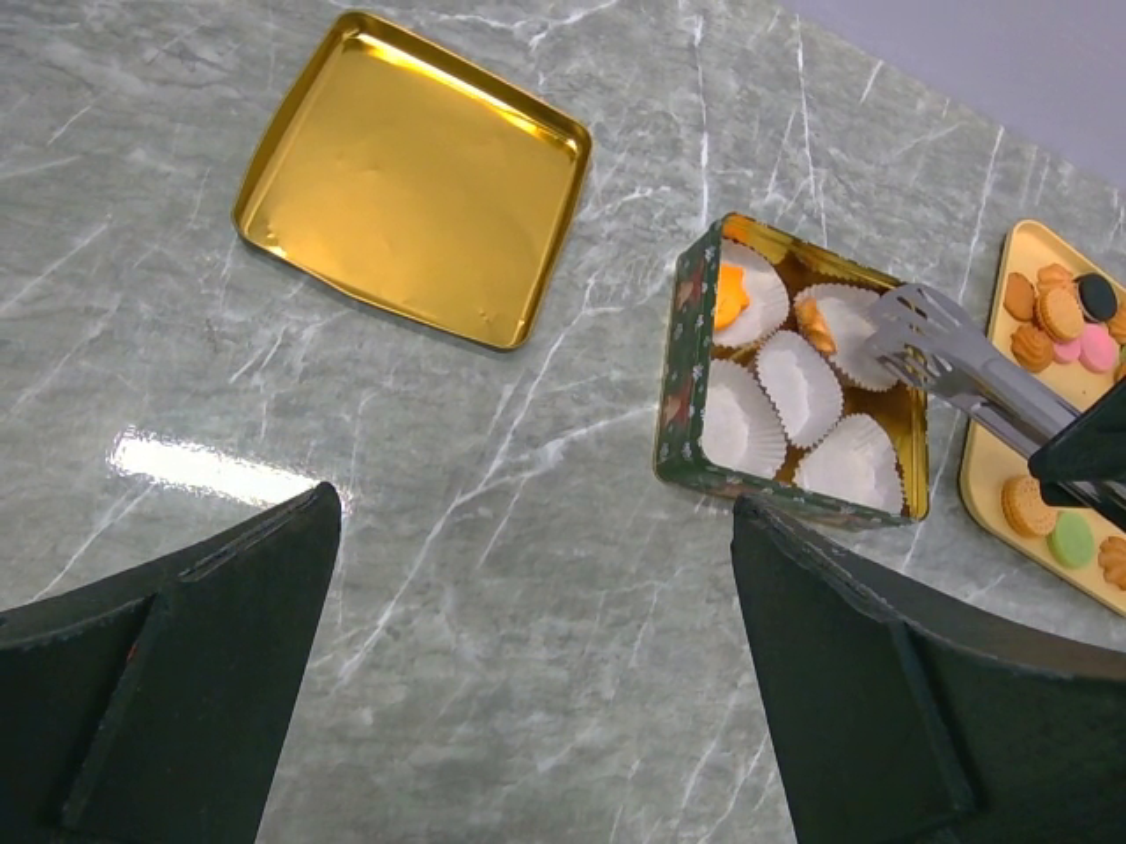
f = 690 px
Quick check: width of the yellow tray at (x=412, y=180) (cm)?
About 18.2cm.
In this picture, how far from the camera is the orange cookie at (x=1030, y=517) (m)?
About 0.518m.
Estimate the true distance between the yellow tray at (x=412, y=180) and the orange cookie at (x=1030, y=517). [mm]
About 508mm.
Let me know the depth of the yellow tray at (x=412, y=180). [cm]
About 41.8cm.
